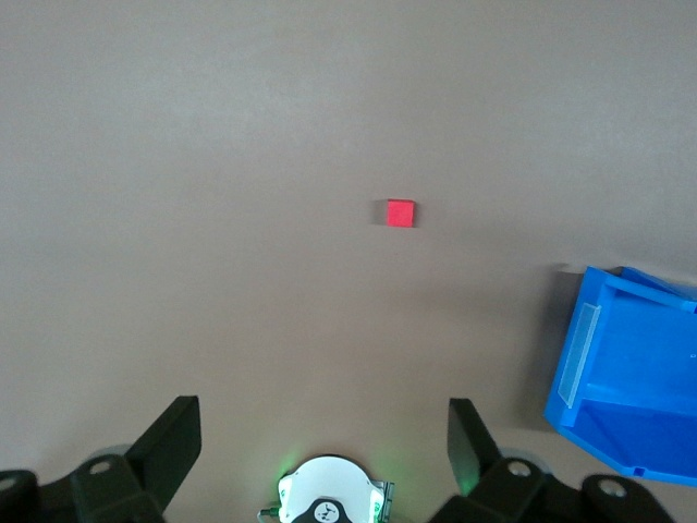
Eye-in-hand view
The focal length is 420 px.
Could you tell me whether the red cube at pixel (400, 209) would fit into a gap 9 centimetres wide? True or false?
True.
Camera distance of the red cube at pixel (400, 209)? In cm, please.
59.8 centimetres.
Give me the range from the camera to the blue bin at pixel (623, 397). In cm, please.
63.7 centimetres.
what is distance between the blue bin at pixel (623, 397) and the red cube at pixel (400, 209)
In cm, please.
44.6 centimetres.
